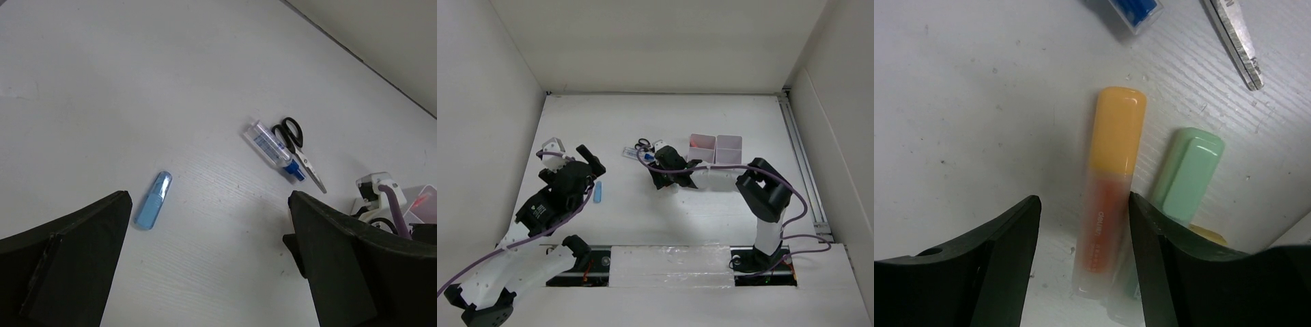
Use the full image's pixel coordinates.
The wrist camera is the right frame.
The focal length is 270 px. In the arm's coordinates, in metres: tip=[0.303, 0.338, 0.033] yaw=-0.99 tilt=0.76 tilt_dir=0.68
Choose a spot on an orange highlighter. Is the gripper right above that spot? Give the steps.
Orange highlighter: pixel (1109, 197)
Where the gripper would land: (1084, 200)
Error right in the picture ≈ 0.014 m
Error up in the picture ≈ 0.004 m
Picture right, in the arm's axes = (cos(yaw), sin(yaw)) = (cos(-0.99), sin(-0.99)) = (0.549, -0.836)
Picture up, in the arm's axes = (-sin(yaw), cos(yaw)) = (0.836, 0.549)
Move = error right * picture right + error up * picture up = 0.014 * (0.549, -0.836) + 0.004 * (0.836, 0.549) = (0.011, -0.010) m
Goal = tip + move = (0.303, 0.338) + (0.011, -0.010) = (0.314, 0.328) m
Distance to move = sqrt(0.011^2 + (-0.010)^2) = 0.015 m
Lined up (within 0.02 m)? 0.015 < 0.02, so yes
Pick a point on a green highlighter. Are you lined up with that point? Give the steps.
Green highlighter: pixel (1184, 177)
Where the gripper would land: (1084, 200)
Error right in the picture ≈ 0.054 m
Error up in the picture ≈ 0.013 m
Picture right, in the arm's axes = (cos(yaw), sin(yaw)) = (cos(-0.99), sin(-0.99)) = (0.549, -0.836)
Picture up, in the arm's axes = (-sin(yaw), cos(yaw)) = (0.836, 0.549)
Move = error right * picture right + error up * picture up = 0.054 * (0.549, -0.836) + 0.013 * (0.836, 0.549) = (0.041, -0.038) m
Goal = tip + move = (0.303, 0.338) + (0.041, -0.038) = (0.344, 0.300) m
Distance to move = sqrt(0.041^2 + (-0.038)^2) = 0.056 m
Lined up (within 0.02 m)? 0.056 >= 0.02, so no
